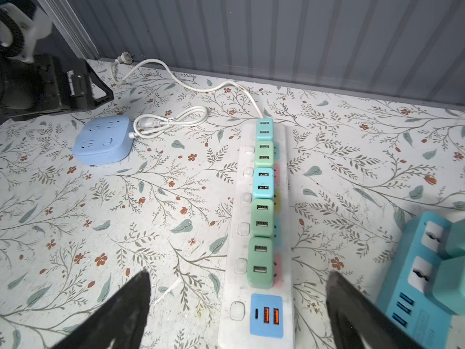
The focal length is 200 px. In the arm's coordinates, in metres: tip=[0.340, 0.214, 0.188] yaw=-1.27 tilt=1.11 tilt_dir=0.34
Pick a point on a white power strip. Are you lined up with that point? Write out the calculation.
White power strip: at (242, 212)
Going straight down, the gripper lands at: (248, 306)
Offset right in the image ≈ -0.004 m
Offset up in the image ≈ 0.101 m
Image right, in the arm's axes = (cos(yaw), sin(yaw)) = (cos(-1.27), sin(-1.27)) = (0.296, -0.955)
Image up, in the arm's axes = (-sin(yaw), cos(yaw)) = (0.955, 0.296)
Move = offset right × image right + offset up × image up = -0.004 × (0.296, -0.955) + 0.101 × (0.955, 0.296) = (0.095, 0.034) m
New position = tip + move = (0.340, 0.214) + (0.095, 0.034) = (0.435, 0.248) m
Distance to move = √(0.095² + 0.034²) = 0.101 m
Lined up (within 0.02 m)? 0.101 ≥ 0.02, so no
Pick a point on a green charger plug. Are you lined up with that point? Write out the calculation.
Green charger plug: at (260, 261)
Going straight down, the gripper lands at: (248, 306)
Offset right in the image ≈ 0.015 m
Offset up in the image ≈ 0.032 m
Image right, in the arm's axes = (cos(yaw), sin(yaw)) = (cos(-1.27), sin(-1.27)) = (0.296, -0.955)
Image up, in the arm's axes = (-sin(yaw), cos(yaw)) = (0.955, 0.296)
Move = offset right × image right + offset up × image up = 0.015 × (0.296, -0.955) + 0.032 × (0.955, 0.296) = (0.035, -0.005) m
New position = tip + move = (0.340, 0.214) + (0.035, -0.005) = (0.375, 0.209) m
Distance to move = √(0.035² + (-0.005)²) = 0.035 m
Lined up (within 0.02 m)? 0.035 ≥ 0.02, so no
